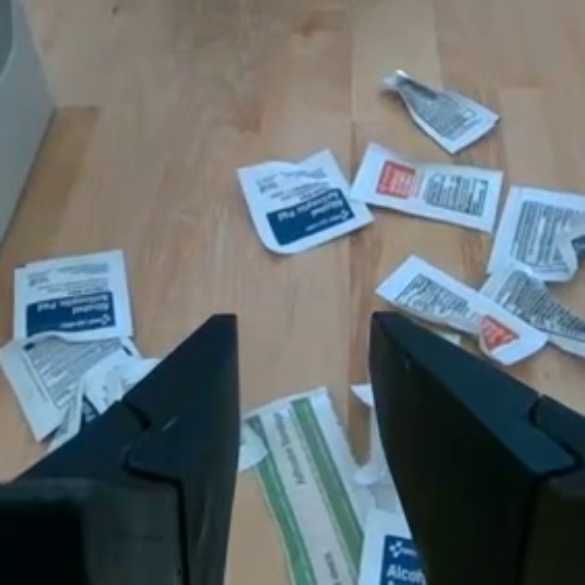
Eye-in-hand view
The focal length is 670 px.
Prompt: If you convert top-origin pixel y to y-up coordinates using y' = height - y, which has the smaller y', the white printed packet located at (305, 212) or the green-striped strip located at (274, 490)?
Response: The green-striped strip.

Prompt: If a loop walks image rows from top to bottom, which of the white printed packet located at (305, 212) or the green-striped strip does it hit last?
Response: The green-striped strip.

